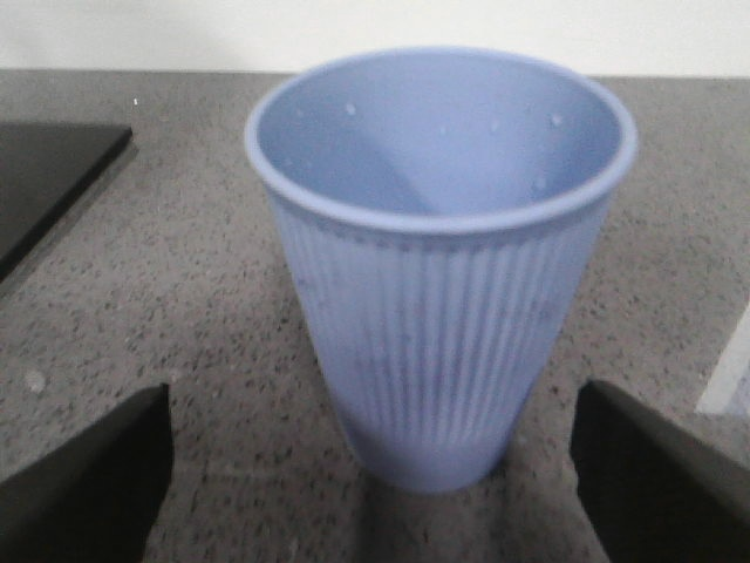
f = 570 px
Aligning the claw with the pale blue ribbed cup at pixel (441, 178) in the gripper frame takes 1.8 cm right and 3.8 cm up.
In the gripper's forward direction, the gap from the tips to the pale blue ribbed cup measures 6.1 cm.
